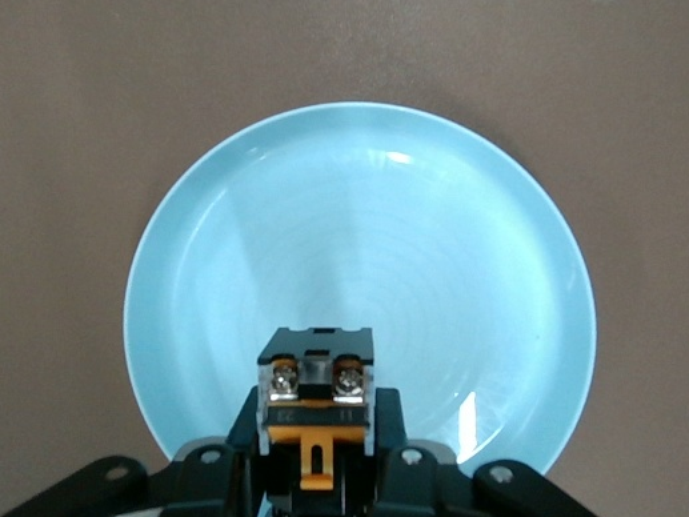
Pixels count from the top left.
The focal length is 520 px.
From the surface at <476, 433>, how far is the surface at <333, 456>?
A: 7.3 inches
B: 4.4 inches
C: 1.6 inches
D: 2.6 inches
Answer: B
What is the depth value of the surface at <276, 209>?
A: 13.2 inches
B: 8.4 inches
C: 20.8 inches
D: 32.7 inches
Answer: B
What's the range from the camera to the surface at <93, 377>?
A: 13.3 inches
B: 6.6 inches
C: 9.3 inches
Answer: C
I need to know which is nearer the camera, the surface at <303, 495> or the surface at <271, 224>.
A: the surface at <271, 224>
B: the surface at <303, 495>
Answer: B
